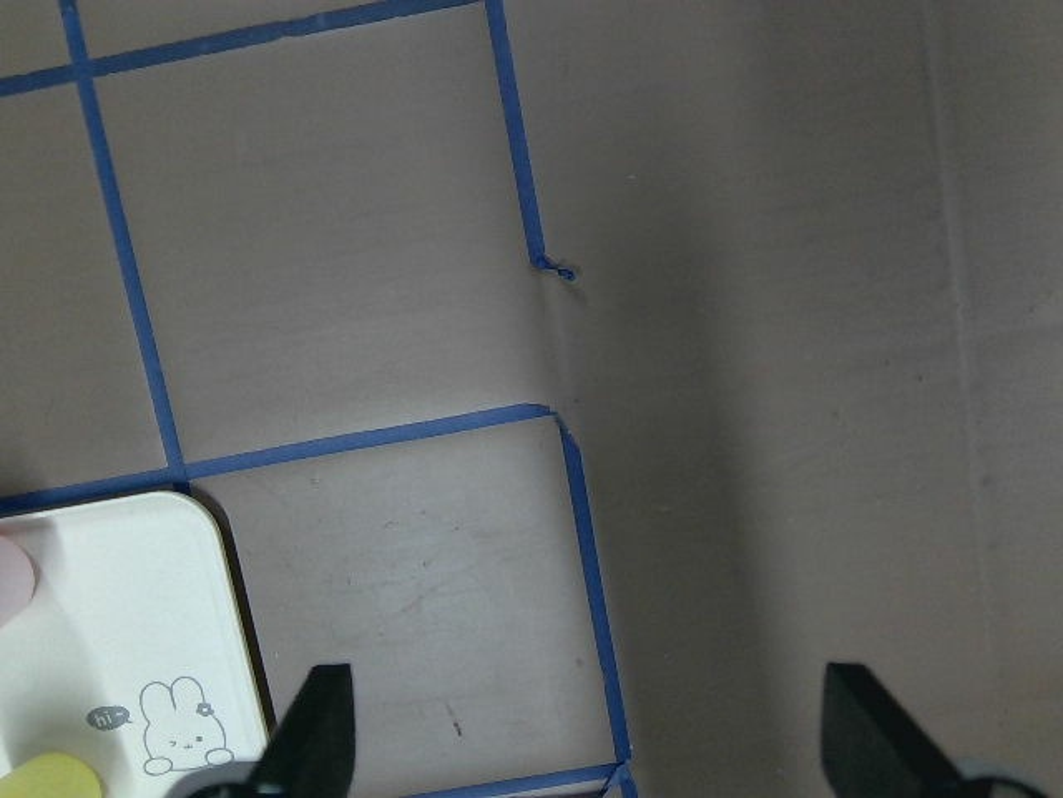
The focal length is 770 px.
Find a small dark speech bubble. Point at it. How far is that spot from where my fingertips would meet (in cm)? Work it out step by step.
Where the fingertips would meet: at (595, 678), depth: about 16.0 cm
Small dark speech bubble: at (105, 719), depth: about 49.2 cm
Ahead = object depth - fingertip depth = 49.2 - 16.0 = 33.2 cm
Right of the fingertips: about -28.8 cm
Down from the fingertips: about 14.6 cm
Distance = sqrt(ahead^2 + right^2 + down^2) = sqrt(33.2^2 + (-28.8)^2 + 14.6^2) = 46.3 cm
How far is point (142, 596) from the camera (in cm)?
48.0
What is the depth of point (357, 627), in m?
0.484
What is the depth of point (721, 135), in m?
0.443
